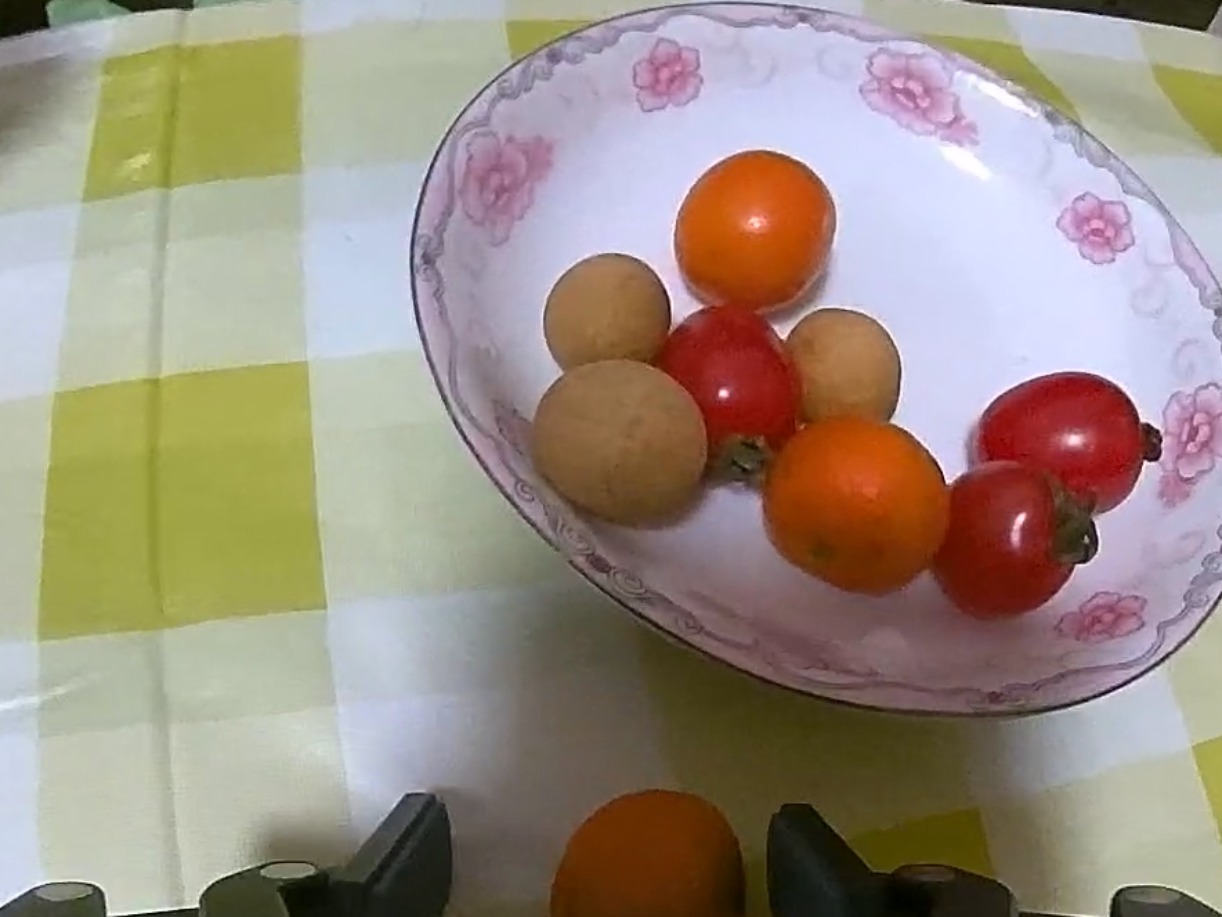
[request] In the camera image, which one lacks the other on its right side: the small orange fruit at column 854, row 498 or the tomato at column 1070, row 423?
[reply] The tomato
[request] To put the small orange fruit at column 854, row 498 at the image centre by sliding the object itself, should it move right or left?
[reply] Left
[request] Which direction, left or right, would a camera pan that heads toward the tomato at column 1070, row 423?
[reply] Right
